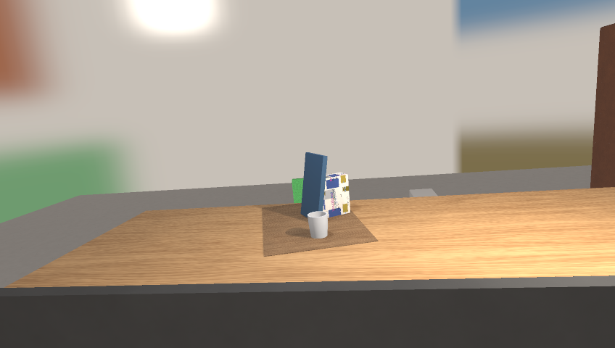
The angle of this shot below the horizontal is 11°.
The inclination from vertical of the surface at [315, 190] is 10°.
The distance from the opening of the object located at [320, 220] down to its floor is 49 mm.
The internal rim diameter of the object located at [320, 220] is 44 mm.
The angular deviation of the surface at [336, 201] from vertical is 0°.
